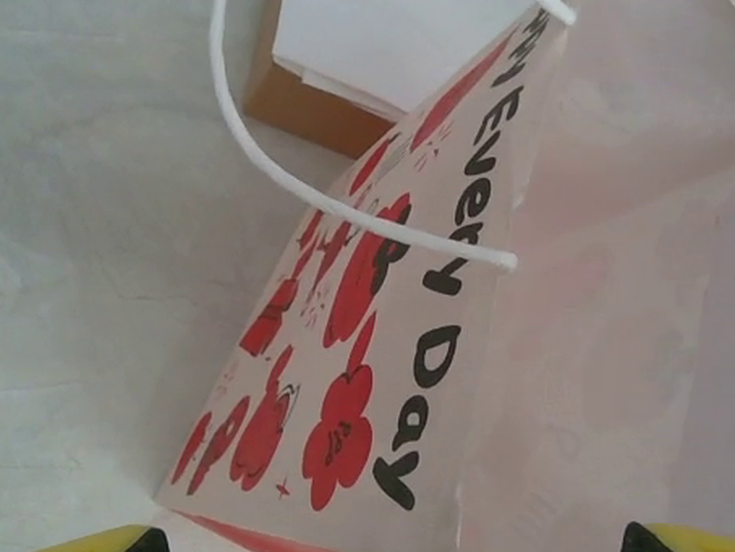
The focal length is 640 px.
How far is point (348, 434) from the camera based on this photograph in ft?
0.53

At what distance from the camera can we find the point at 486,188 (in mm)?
158

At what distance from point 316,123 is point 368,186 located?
0.531 feet

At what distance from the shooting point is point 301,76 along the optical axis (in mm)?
373

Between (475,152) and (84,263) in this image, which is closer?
(475,152)

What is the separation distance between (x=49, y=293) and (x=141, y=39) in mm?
168

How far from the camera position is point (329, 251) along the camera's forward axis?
0.901 ft

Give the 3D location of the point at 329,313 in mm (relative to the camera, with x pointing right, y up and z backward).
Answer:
(-13, -14, -227)

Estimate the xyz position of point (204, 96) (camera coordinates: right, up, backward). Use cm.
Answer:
(-10.1, 11.2, -40.9)

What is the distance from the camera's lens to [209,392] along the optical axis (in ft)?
1.18

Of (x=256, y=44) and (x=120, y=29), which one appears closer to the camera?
(x=120, y=29)

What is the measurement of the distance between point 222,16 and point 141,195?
13.7 cm

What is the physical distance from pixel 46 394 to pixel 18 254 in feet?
0.24

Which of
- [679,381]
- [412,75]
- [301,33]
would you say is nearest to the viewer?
[679,381]

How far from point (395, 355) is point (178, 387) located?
0.23 metres

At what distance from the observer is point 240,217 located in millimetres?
398

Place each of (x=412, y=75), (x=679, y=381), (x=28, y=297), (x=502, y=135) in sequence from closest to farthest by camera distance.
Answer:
(x=502, y=135), (x=679, y=381), (x=28, y=297), (x=412, y=75)

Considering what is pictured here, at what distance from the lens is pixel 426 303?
0.16 meters

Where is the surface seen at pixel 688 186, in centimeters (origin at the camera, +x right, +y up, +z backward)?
(12.8, 3.5, -25.0)

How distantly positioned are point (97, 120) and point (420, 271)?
0.28 metres

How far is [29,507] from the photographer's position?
305 millimetres

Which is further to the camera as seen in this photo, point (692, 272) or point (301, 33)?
point (301, 33)

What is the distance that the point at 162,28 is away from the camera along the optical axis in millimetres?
408
